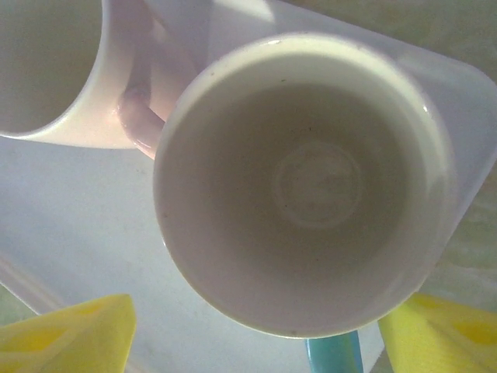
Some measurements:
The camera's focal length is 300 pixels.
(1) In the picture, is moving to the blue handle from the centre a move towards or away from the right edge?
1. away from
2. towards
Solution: 2.
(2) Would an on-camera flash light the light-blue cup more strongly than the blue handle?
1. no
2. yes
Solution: 1.
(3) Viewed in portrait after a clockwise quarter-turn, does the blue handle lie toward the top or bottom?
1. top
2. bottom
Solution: 2.
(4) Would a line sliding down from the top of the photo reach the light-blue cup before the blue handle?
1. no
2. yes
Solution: 2.
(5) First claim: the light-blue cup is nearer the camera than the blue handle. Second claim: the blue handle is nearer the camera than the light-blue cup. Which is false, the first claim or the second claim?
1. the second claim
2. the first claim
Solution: 2.
